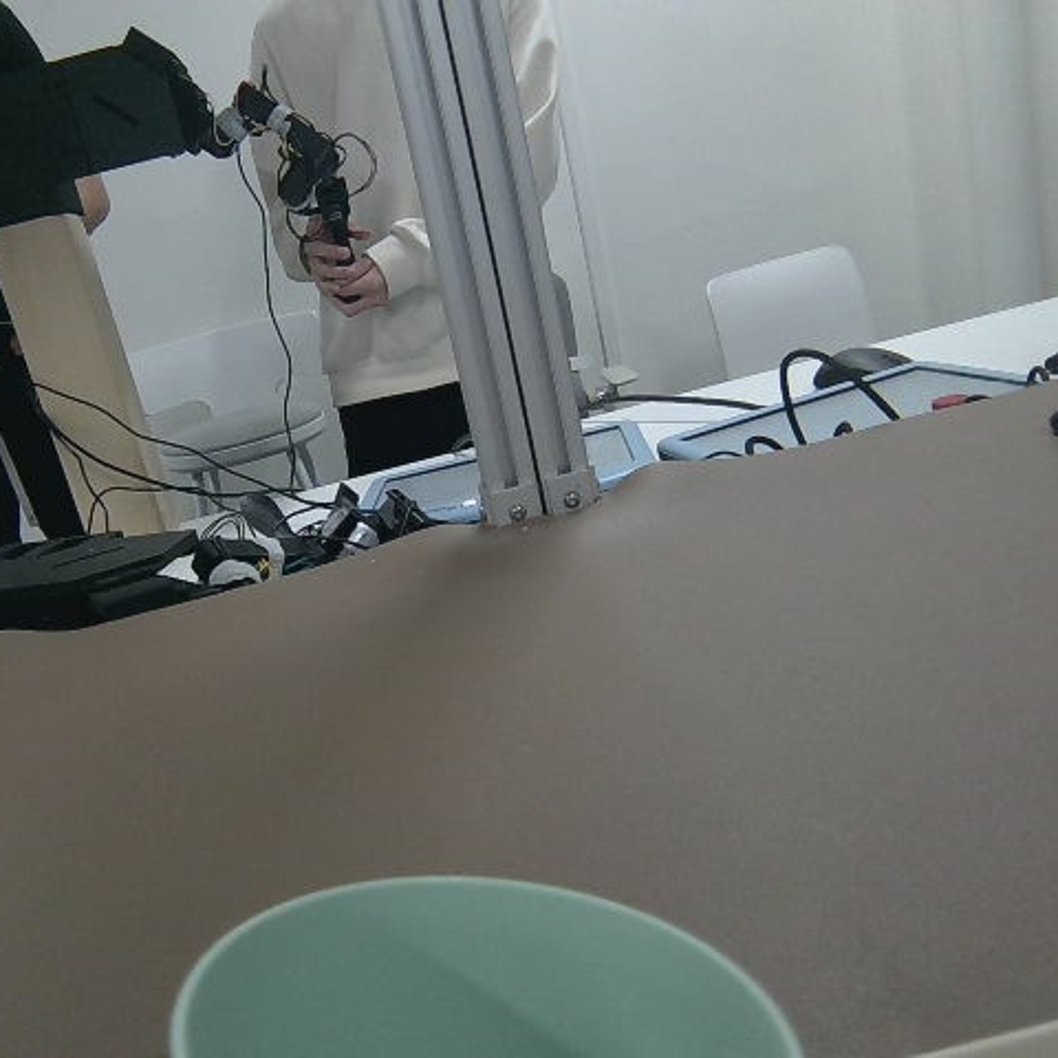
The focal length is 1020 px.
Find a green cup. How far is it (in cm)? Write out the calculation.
Pixel: (400, 968)
Edges: (197, 967), (735, 967)
Span in the image = 735 - 197 = 538 px
Actual span ~ 10.2 cm
Distance from the camera = focal length * actual span / span in the image = 1020 * 10.2 / 538 = 19.3 cm
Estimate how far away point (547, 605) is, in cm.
49.1
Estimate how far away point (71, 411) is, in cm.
118.8
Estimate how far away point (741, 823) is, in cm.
30.1
